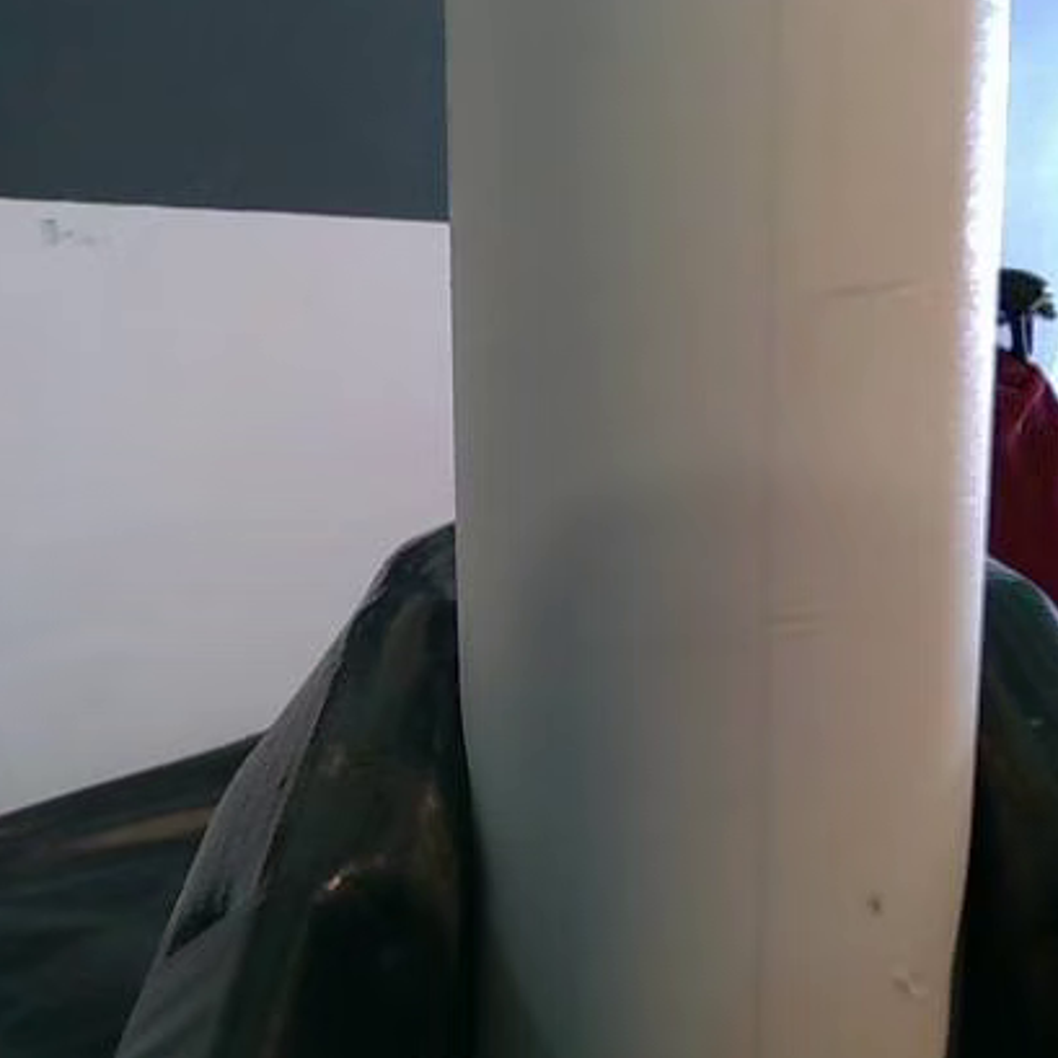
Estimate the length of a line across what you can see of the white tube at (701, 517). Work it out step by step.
Actual size ≈ 3.1 cm
Endpoints: (459, 517), (981, 517)
Size in pixels = 981 − 459 = 522 px
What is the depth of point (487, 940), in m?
0.064
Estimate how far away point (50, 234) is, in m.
0.550
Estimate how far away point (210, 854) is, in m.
0.060
